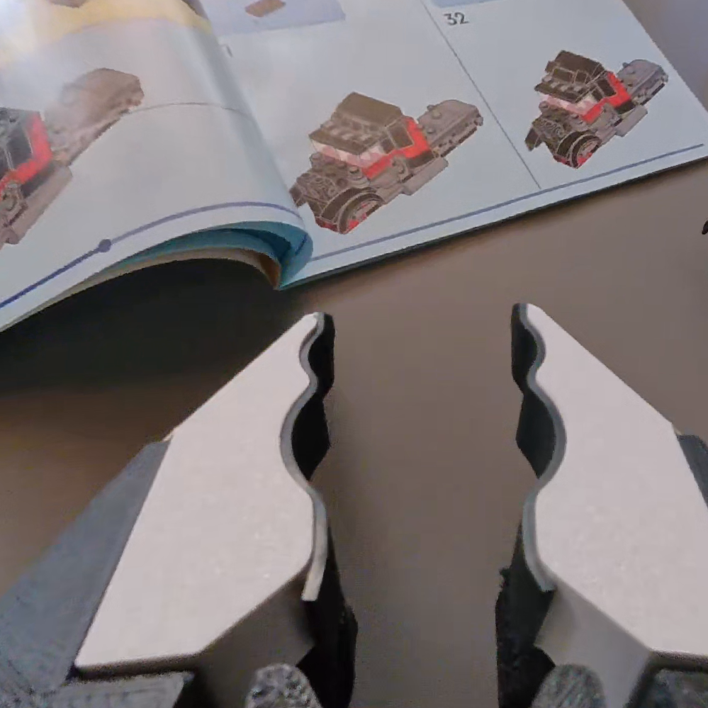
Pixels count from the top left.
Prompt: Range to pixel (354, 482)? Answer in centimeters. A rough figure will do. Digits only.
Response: 16

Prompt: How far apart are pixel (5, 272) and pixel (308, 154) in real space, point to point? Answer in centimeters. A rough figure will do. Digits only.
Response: 10

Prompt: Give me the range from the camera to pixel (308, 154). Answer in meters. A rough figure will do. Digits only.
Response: 0.20

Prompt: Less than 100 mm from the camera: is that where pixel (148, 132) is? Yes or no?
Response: no

